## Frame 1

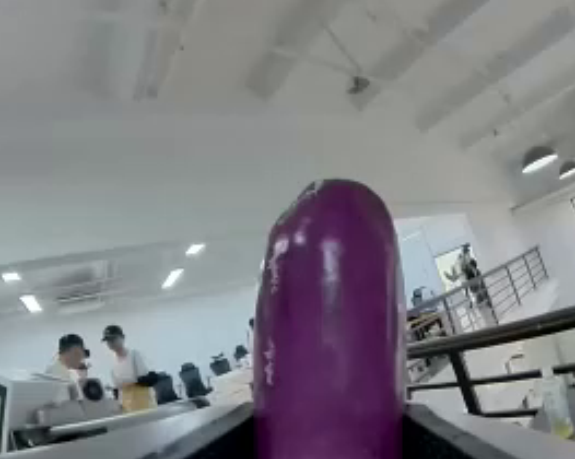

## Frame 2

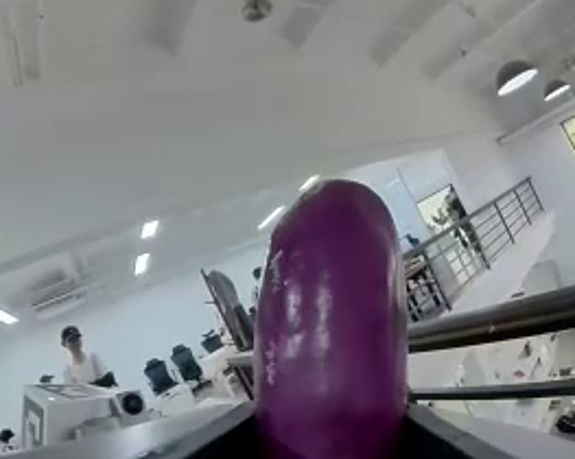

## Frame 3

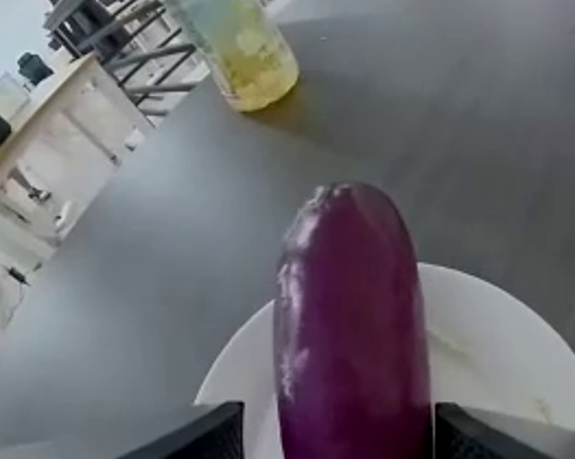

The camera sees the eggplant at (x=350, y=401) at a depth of 69mm.
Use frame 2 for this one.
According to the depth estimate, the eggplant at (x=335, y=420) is 75mm from the camera.
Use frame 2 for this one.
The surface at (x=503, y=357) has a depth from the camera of 3018mm.
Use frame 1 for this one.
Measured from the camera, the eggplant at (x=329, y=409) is 79mm away.
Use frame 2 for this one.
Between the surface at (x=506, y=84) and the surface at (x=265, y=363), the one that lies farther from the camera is the surface at (x=506, y=84).
